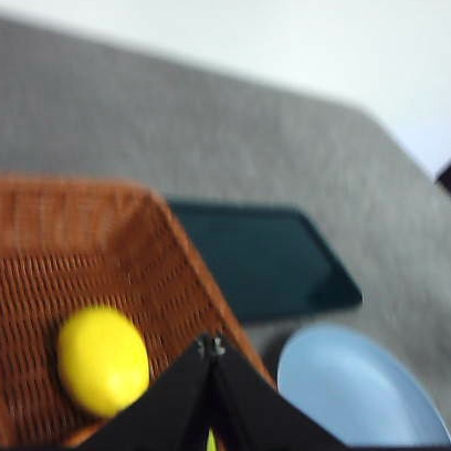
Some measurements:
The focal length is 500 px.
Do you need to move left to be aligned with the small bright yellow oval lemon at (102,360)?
Yes.
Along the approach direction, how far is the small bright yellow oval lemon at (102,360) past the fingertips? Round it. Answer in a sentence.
Along where the gripper points, the separation between its tips and the small bright yellow oval lemon at (102,360) is 15 cm.
